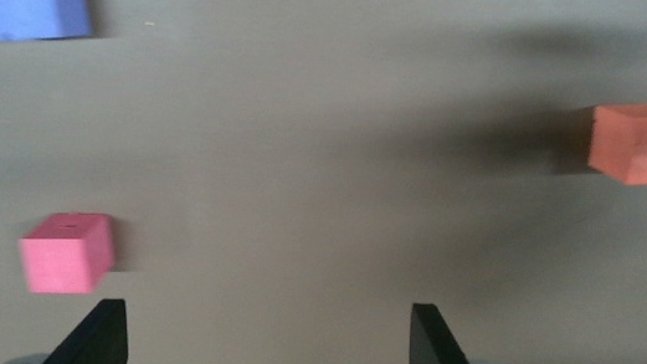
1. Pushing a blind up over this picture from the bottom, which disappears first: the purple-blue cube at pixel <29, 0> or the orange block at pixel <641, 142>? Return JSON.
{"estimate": "the orange block"}
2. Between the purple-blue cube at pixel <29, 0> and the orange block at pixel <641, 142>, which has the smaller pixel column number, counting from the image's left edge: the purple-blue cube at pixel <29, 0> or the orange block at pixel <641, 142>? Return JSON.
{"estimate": "the purple-blue cube"}
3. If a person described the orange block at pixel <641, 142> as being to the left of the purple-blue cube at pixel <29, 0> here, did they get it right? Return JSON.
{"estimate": "no"}
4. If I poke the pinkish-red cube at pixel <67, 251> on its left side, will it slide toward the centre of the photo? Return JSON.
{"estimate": "yes"}
